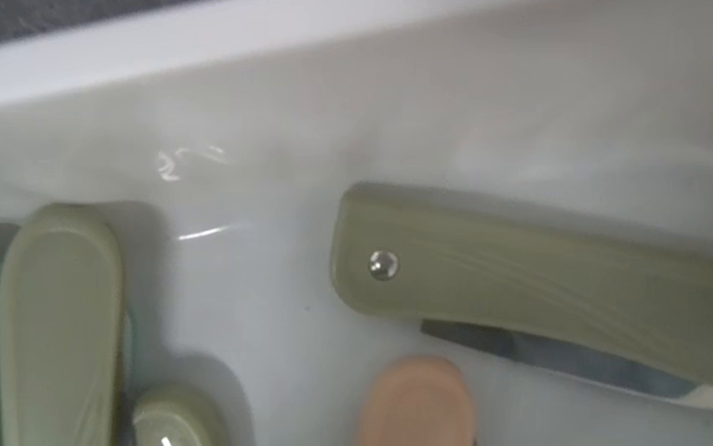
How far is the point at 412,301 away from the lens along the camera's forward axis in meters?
0.11

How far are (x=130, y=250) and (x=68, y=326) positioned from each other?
0.083 ft

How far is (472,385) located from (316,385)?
0.03 m

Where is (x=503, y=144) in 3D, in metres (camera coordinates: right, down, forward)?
(0.030, -0.014, 0.121)

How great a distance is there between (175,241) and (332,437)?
0.173 ft

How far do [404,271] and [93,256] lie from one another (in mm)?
60

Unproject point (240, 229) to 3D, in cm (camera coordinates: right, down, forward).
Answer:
(-2.6, 0.2, 12.1)

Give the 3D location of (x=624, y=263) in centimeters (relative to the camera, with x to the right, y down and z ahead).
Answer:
(5.0, 0.8, 11.2)

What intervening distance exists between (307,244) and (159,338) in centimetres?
3.8

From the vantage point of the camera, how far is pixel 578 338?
0.11 meters

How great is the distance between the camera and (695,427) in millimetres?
118

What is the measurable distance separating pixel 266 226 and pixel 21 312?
5.0 cm

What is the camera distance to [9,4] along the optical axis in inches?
4.84

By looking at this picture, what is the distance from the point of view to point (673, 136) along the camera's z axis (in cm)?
12.0

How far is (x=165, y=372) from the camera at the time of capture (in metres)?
0.12

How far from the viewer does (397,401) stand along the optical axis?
0.11 m

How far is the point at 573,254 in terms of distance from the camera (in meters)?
0.11

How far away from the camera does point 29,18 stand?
123mm
